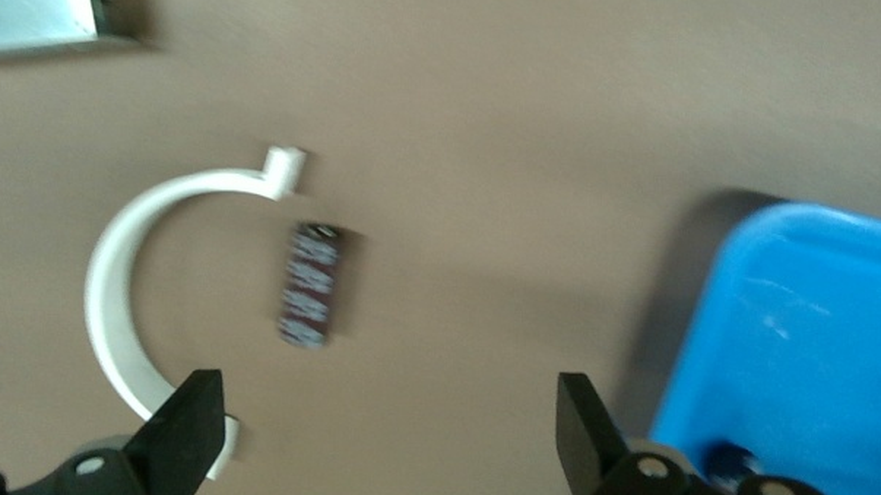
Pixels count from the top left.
- pointing at the dark terminal strip at pixel (313, 285): required horizontal and vertical move
Use cm. A rough figure will do. Spell it out.
- five centimetres to the left / zero centimetres up
- The white curved bracket at pixel (108, 285): how far in front of the fingers, along the direction the hand points in cm? A rough figure will do. Spell it out.
- fifteen centimetres
- The gripper must shift which way to line up with the white curved bracket at pixel (108, 285), left or right?
- left
- How far should I advance the hand so its fingertips are level with the dark terminal strip at pixel (313, 285) in cm? A rough figure will do. Spell it out.
- thirteen centimetres
